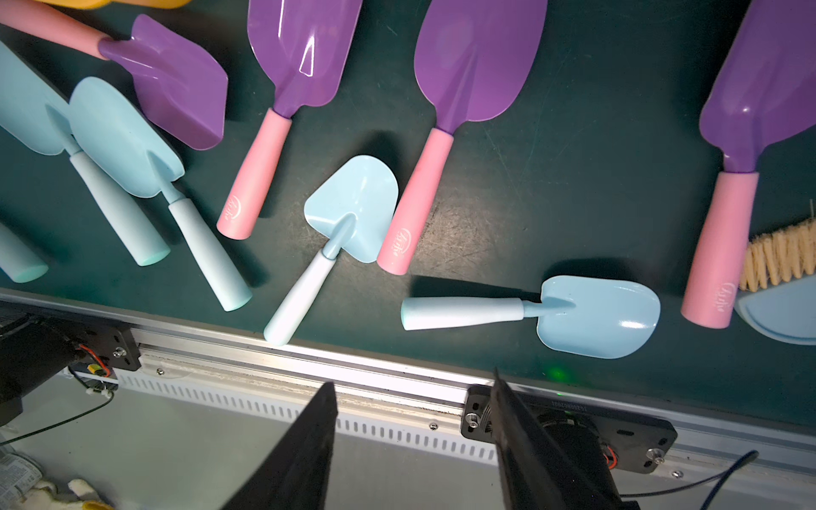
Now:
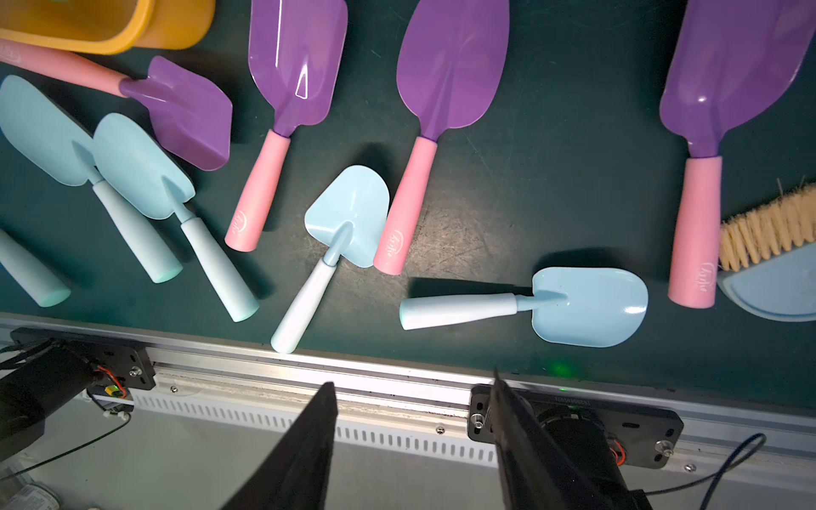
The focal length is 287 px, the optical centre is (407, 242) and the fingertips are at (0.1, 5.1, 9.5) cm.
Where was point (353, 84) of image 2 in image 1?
[365, 64]
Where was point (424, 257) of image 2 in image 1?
[429, 255]
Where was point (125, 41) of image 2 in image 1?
out of view
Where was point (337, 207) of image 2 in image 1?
[340, 198]
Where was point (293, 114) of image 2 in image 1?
[296, 93]
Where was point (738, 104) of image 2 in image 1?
[784, 118]
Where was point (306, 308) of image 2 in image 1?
[302, 301]
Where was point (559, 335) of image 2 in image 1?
[564, 343]
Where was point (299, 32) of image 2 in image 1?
[307, 0]
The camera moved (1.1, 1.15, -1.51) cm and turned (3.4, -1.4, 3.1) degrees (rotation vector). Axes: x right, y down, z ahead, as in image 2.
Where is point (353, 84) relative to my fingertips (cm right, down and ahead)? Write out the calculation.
In image 1: (365, 64)
Lens distortion: small
With the camera's turn undone = (365, 64) rotated by (-3.4, 1.4, -3.1) degrees = (365, 90)
Shift in x = 365 - 353 = 12 px
Pixels from centre = 365 - 407 = -42 px
Depth = (focal length * move right - pixels from centre * move ahead) / shift = (287 * 1.1 - (-42) * (-1.51)) / 12 = (315.7 - 63.42) / 12 = 252.28 / 12 = 21.0 cm
Right of the camera: about -4.0 cm
Down from the camera: about -10.7 cm
From the fingertips = (right, down, depth) - fingertips = (-4.0, -10.7, 21.0) - (0.1, 5.1, 9.5) = (-4.1, -15.8, 11.5) cm
Between the fingers? no
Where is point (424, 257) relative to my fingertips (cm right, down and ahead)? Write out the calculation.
In image 1: (429, 255)
Lens distortion: small
With the camera's turn undone = (429, 255) rotated by (-3.4, 1.4, -3.1) degrees = (437, 271)
Shift in y = 271 - 257 = 14 px
Pixels from centre = 271 - 242 = 29 px
Depth = (focal length * move down - pixels from centre * move ahead) / shift = (287 * 1.15 - 29 * (-1.51)) / 14 = (330.05 - (-43.79)) / 14 = 373.84 / 14 = 26.7 cm
Right of the camera = (x - centre x) * depth / focal length = (424 - 407) * 26.7 / 287 = 1.6 cm
Down from the camera = (y - centre y) * depth / focal length = (257 - 242) * 26.7 / 287 = 1.4 cm
From the fingertips = (right, down, depth) - fingertips = (1.6, 1.4, 26.7) - (0.1, 5.1, 9.5) = (1.5, -3.7, 17.2) cm
Between the fingers? no
